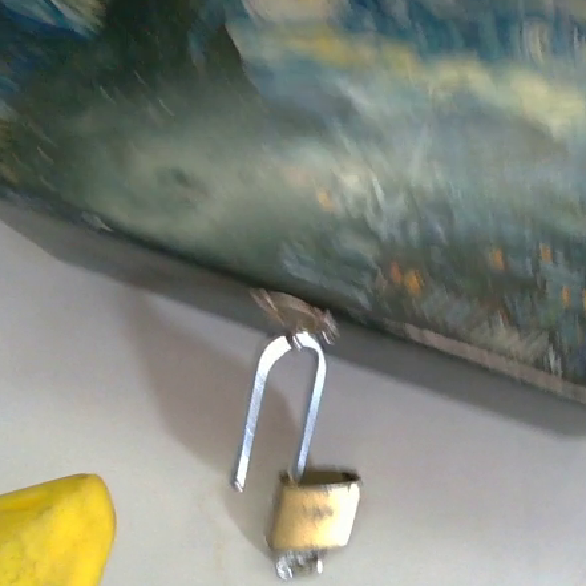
Looking at the small metal hasp near (294, 308) and the swirling night-sky lid near (494, 188), the one closer to the robot's fingers is the small metal hasp.
Measured from the fingertips, the tiny brass-gold padlock near (316, 509) is 9.3 cm away.
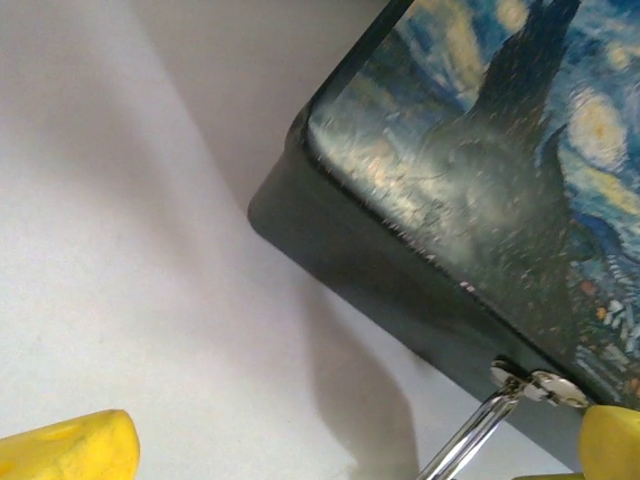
Measured from the fingertips, the painted box near (517, 157) is 10.5 cm away.
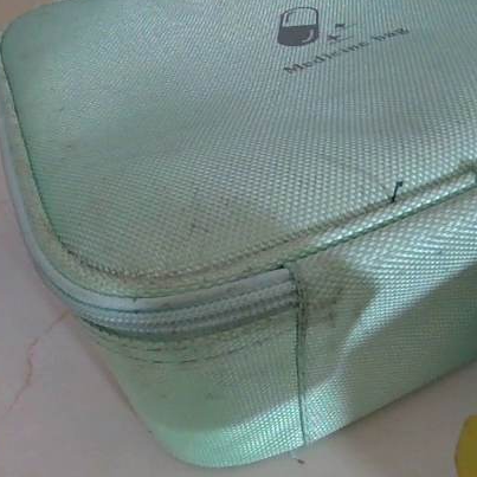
Measured from the fingertips, the mint-green zipped bag near (308, 223) is 5.0 cm away.
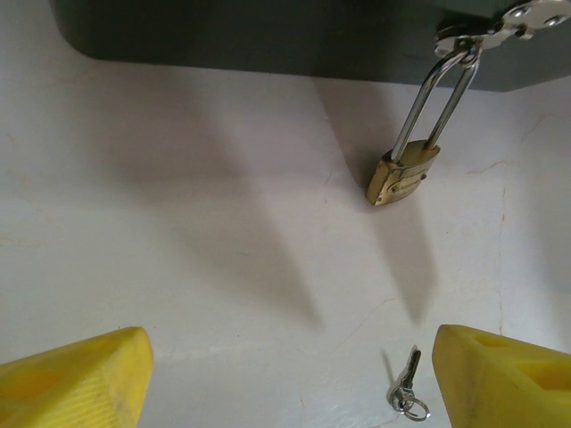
Measured from the fingertips, the padlock near (403, 176) is 9.1 cm away.
